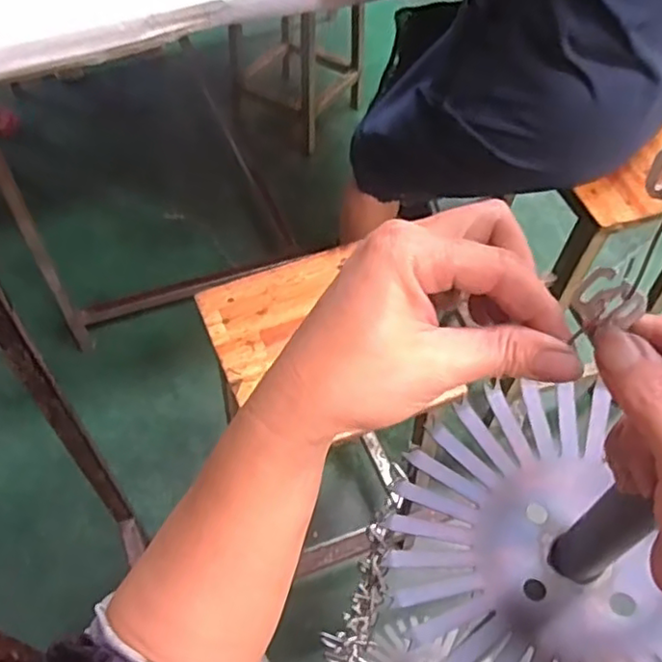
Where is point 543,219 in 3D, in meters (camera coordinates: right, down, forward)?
(0.617, -0.304, 2.033)

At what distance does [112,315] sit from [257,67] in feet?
3.481

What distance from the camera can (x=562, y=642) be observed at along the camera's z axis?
0.310 m

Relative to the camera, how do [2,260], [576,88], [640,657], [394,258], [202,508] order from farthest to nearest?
1. [2,260]
2. [576,88]
3. [640,657]
4. [202,508]
5. [394,258]

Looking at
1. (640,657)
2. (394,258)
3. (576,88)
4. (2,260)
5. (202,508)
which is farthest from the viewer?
(2,260)

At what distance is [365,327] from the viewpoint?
23.3cm

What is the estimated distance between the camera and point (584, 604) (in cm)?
32.6

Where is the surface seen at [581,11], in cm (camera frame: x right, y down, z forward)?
(32.0, -40.5, 95.0)

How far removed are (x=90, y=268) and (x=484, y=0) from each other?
1.245 metres

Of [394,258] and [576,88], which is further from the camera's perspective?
[576,88]

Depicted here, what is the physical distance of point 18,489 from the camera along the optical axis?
1.372 meters

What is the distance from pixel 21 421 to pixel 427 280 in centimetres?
141.1

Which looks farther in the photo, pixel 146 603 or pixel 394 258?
pixel 146 603

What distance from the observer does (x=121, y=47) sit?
1.133 metres

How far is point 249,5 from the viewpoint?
1193mm

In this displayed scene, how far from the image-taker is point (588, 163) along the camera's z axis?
3.607 feet

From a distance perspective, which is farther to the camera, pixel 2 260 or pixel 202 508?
pixel 2 260

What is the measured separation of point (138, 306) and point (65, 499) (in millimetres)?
539

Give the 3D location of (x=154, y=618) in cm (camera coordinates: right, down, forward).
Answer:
(-8.8, 14.4, 28.9)

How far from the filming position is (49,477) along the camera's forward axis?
1.389 meters

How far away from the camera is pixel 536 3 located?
3.210 feet

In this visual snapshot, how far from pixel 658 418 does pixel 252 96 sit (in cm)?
217.0

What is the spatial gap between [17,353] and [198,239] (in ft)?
4.602
